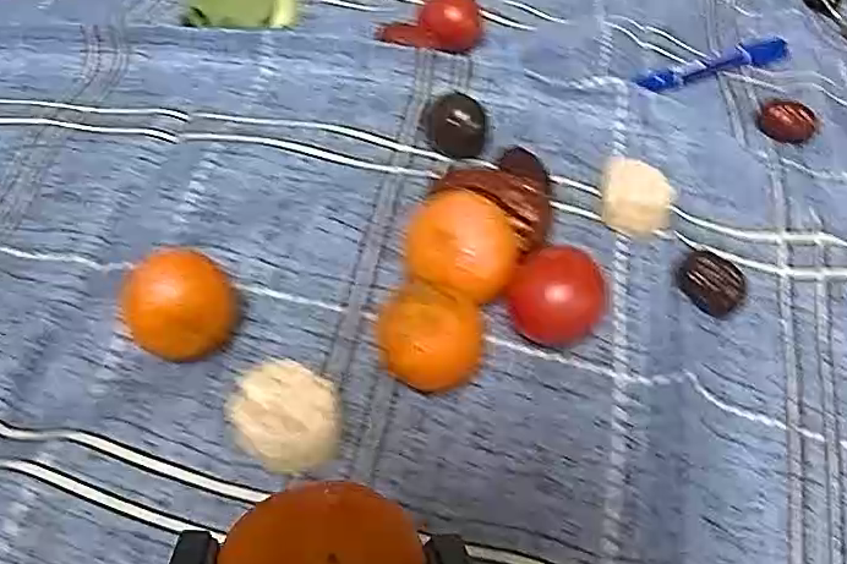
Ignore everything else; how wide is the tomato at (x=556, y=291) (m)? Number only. 0.030
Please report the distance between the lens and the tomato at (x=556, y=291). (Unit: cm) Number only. 21.4
